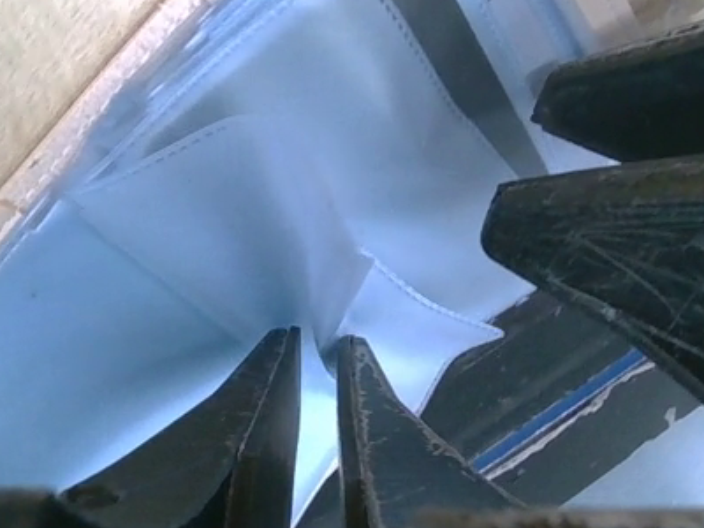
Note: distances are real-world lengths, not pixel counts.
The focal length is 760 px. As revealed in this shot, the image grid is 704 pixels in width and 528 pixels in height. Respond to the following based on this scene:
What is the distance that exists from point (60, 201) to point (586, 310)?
0.277ft

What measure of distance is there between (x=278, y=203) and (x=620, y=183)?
0.059 meters

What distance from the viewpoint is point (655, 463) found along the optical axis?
0.278 m

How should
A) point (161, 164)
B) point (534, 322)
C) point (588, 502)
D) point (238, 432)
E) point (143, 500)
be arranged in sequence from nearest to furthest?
point (143, 500) → point (238, 432) → point (161, 164) → point (534, 322) → point (588, 502)

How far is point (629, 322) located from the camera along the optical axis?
0.114 meters

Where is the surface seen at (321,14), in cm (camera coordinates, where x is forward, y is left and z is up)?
(12.2, 0.5, 4.1)

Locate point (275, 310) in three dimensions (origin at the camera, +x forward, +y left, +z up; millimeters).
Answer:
(144, 14, -9)

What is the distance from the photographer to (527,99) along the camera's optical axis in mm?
151

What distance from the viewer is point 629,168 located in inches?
4.09

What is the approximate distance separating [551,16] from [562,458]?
14.7cm

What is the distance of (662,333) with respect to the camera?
0.368 ft

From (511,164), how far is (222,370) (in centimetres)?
7.2

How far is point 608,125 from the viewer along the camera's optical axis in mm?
133

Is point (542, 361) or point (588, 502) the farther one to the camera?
point (588, 502)

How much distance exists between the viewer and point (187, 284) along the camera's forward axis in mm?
136

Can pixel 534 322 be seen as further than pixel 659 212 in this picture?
Yes

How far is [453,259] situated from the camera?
0.534 ft

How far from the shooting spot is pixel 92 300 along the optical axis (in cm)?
13.0

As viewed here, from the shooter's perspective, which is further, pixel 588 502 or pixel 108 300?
pixel 588 502

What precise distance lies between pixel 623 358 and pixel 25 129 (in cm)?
18.1

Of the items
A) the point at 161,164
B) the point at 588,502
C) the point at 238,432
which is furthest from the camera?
the point at 588,502

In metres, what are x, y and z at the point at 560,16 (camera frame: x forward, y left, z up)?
(0.148, -0.042, 0.049)

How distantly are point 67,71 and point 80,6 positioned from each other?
0.033 ft
